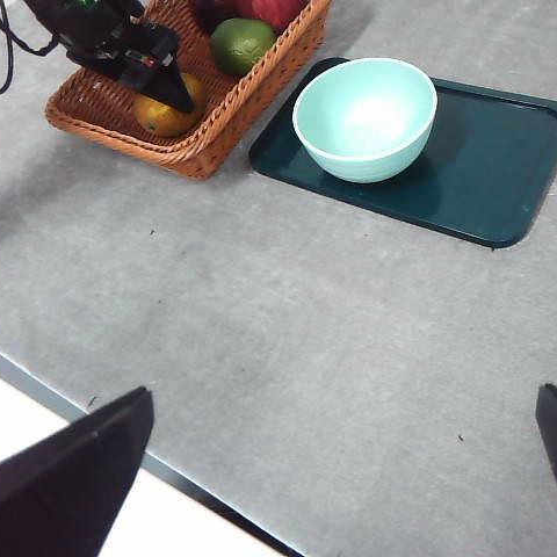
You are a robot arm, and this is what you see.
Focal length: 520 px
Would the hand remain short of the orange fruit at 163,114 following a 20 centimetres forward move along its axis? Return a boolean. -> true
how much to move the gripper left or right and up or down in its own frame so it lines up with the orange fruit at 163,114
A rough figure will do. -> 17 centimetres left, then 4 centimetres up
